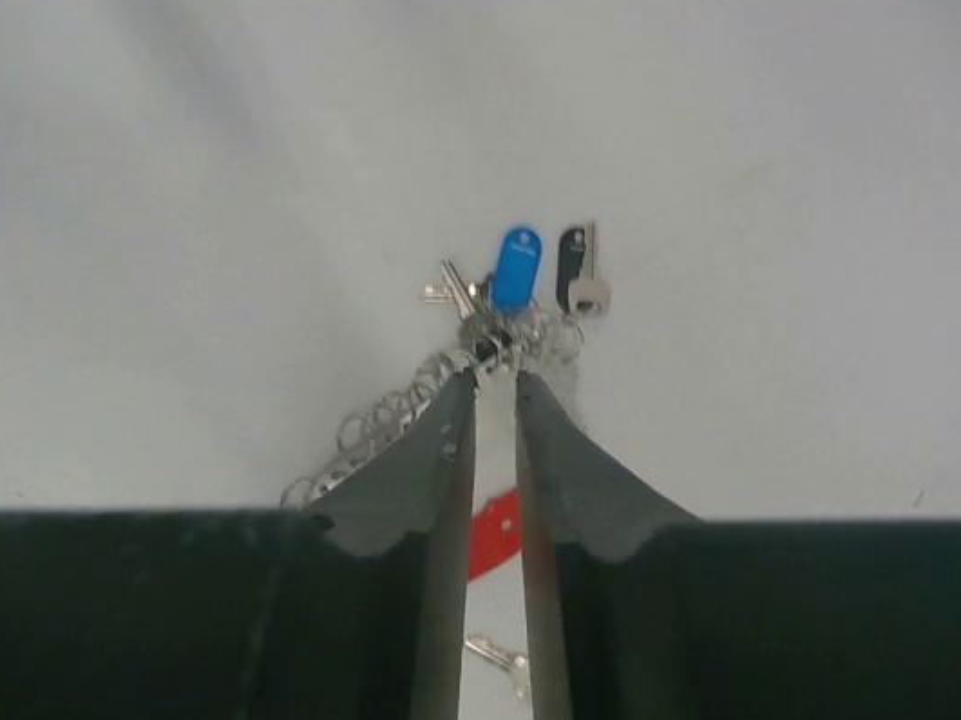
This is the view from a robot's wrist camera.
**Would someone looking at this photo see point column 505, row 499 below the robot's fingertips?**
Yes.

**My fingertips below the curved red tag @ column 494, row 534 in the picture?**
No.

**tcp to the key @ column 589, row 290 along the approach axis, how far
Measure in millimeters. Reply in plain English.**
The approach depth from the fingertips to the key @ column 589, row 290 is about 175 mm.

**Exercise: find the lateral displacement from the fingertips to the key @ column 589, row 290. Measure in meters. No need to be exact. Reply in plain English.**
The left/right gap between the gripper fingers and the key @ column 589, row 290 measures 0.05 m right.

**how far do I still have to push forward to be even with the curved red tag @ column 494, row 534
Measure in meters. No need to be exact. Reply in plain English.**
The approach-axis offset between the TCP and the curved red tag @ column 494, row 534 is 0.05 m.

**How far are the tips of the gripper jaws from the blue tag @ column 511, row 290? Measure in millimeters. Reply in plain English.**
Distance from the claw tips to the blue tag @ column 511, row 290 is estimated at 230 mm.

